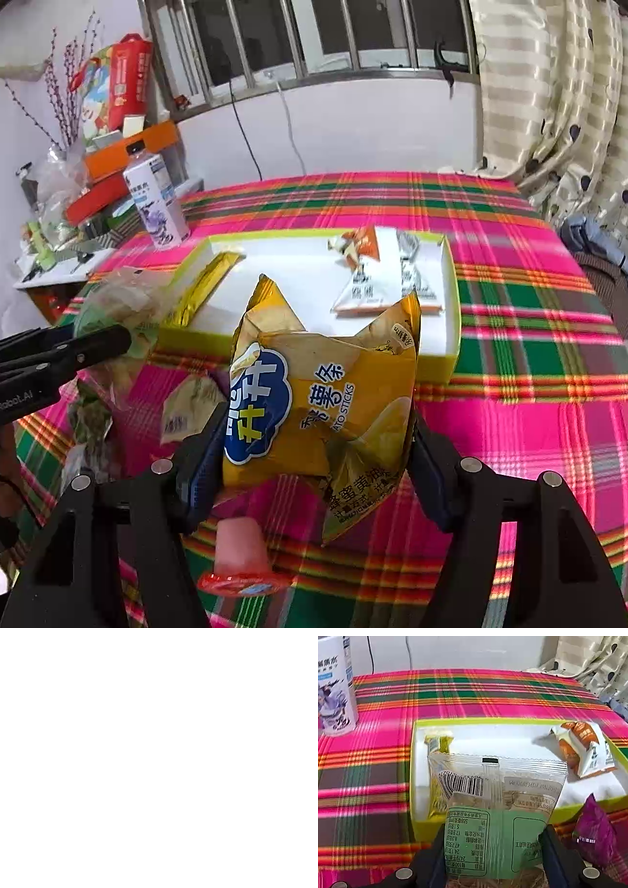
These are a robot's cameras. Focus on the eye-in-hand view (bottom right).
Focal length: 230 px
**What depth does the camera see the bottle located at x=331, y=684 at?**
Depth: 24.5 cm.

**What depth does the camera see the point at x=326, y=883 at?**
Depth: 14.7 cm.

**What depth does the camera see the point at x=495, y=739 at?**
Depth: 31.3 cm.

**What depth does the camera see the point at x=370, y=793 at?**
Depth: 22.9 cm.

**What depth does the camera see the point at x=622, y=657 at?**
Depth: 67.3 cm.

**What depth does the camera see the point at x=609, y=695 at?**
Depth: 81.8 cm.

